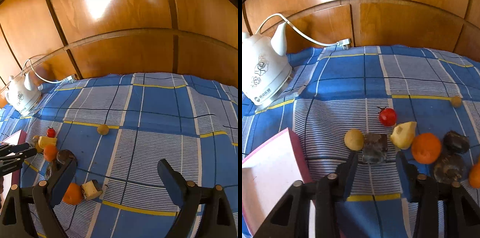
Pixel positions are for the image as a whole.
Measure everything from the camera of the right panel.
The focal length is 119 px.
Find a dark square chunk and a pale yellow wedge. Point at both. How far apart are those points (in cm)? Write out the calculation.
Dark square chunk: at (375, 148), depth ~ 12.5 cm
Pale yellow wedge: at (404, 135), depth ~ 12.7 cm
Gap across the image ~ 3.4 cm
Depth gap = 12.7 - 12.5 = 0.2 cm
Distance = sqrt(gap across the image**2 + depth gap**2) = sqrt(3.4**2 + 0.2**2) = 3.4 cm
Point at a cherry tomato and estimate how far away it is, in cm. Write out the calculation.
Position in the image: (387, 117)
Opposite edges: (386, 106), (388, 126)
Size in pixels = sqrt((388 - 386)**2 + (126 - 106)**2) = 20 px
Physical size ~ 2.8 cm
Depth = focal length * physical size / size in pixels = 119 * 2.8 / 20 = 16.7 cm
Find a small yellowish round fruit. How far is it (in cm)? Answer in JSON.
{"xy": [354, 139], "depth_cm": 14.2}
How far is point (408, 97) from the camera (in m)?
0.204
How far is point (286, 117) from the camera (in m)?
0.174
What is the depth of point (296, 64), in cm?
26.9
